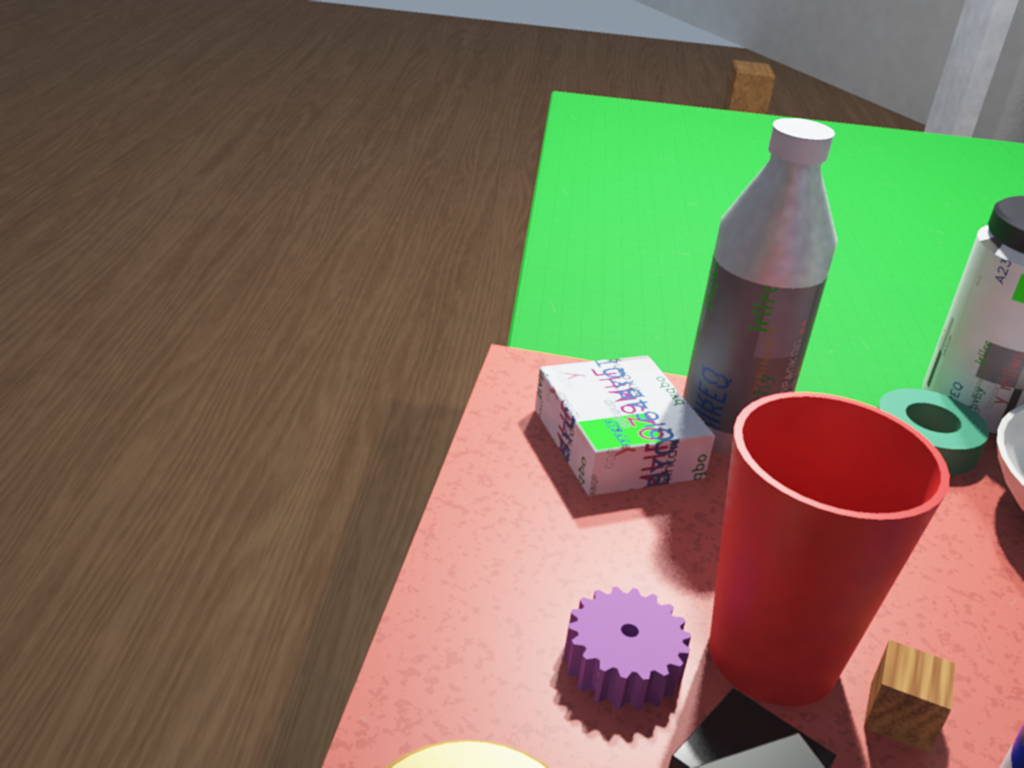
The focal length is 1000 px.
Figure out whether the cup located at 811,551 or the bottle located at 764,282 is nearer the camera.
the cup
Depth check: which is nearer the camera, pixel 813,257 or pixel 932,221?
pixel 813,257
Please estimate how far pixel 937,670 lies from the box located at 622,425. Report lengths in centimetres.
19.4 cm
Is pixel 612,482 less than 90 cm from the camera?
yes
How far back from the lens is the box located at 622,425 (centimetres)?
53.3 cm
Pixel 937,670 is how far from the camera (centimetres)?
40.9 cm
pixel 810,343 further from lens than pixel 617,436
yes
